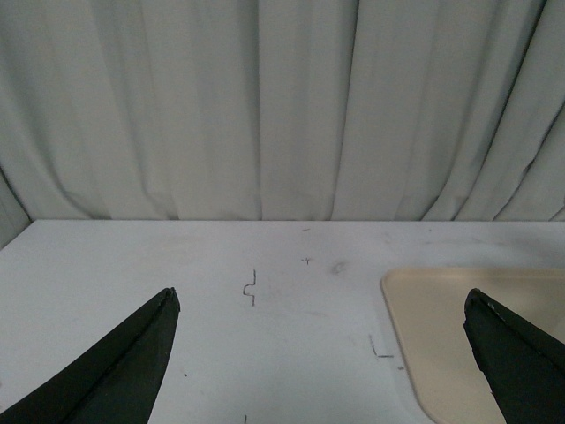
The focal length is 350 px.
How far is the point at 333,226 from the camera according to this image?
597mm

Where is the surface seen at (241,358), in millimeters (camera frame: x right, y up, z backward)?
(-44, -151, -376)

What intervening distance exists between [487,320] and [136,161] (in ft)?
1.74

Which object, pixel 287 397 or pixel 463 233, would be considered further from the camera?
pixel 463 233

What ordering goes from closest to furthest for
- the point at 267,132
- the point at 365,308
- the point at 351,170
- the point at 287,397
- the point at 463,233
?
the point at 287,397
the point at 365,308
the point at 267,132
the point at 351,170
the point at 463,233

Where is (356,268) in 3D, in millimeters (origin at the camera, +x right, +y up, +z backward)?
(106, -73, -505)

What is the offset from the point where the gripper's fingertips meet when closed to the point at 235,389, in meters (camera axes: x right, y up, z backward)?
(-0.055, -0.149, -0.244)

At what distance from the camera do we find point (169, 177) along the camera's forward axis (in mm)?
547

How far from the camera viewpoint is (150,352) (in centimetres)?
8.3

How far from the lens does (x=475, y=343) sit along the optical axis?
0.312 ft

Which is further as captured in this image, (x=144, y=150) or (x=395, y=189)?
(x=395, y=189)

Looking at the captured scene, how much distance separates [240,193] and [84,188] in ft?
0.84

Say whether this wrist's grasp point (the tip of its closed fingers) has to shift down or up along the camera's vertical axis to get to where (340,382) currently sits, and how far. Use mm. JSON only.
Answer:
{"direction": "down", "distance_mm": 145}

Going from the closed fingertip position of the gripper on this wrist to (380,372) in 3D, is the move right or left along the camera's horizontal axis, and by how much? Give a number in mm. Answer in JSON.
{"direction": "right", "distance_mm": 92}

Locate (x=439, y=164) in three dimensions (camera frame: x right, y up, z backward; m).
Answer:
(0.244, 0.081, -0.547)

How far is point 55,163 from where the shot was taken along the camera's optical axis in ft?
1.77

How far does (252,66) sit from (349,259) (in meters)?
0.30

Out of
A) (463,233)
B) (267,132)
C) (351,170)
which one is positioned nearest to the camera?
(267,132)

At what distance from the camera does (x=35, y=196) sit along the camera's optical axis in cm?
57.6

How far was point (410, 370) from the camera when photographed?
1.183 feet

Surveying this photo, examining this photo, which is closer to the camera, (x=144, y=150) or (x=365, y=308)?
(x=365, y=308)

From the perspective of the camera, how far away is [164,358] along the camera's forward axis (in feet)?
0.30

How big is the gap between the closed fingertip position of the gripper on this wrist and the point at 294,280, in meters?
0.39

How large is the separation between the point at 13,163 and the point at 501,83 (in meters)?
0.72

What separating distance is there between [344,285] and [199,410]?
23.6 centimetres

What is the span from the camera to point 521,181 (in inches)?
22.11

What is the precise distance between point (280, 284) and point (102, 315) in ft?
0.73
